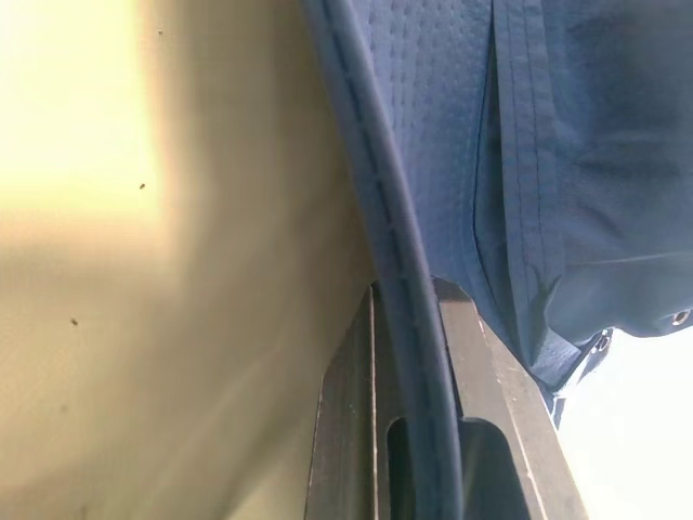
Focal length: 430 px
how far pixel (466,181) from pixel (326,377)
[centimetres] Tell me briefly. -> Straight-line distance, pixel (466,181) to pixel (326,377): 9.7 cm.
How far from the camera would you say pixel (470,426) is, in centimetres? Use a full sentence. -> Pixel (470,426) sits 6.1 cm from the camera.
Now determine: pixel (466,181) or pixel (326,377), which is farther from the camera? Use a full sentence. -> Between pixel (466,181) and pixel (326,377), the greater distance from the camera belongs to pixel (466,181).
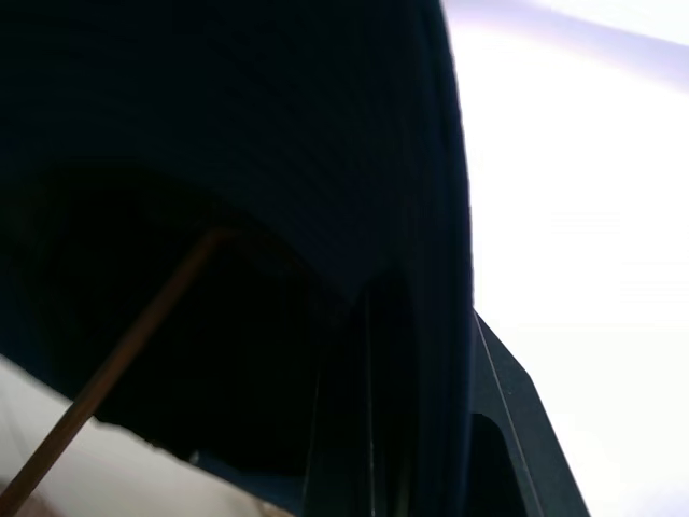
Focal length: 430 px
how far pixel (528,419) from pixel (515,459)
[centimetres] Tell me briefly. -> Straight-line distance, pixel (528,419) to pixel (515,459): 0.7 cm.
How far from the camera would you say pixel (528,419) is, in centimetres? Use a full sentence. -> Pixel (528,419) sits 6.4 cm from the camera.
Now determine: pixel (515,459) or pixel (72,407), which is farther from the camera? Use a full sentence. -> Between pixel (515,459) and pixel (72,407), the greater distance from the camera belongs to pixel (72,407).
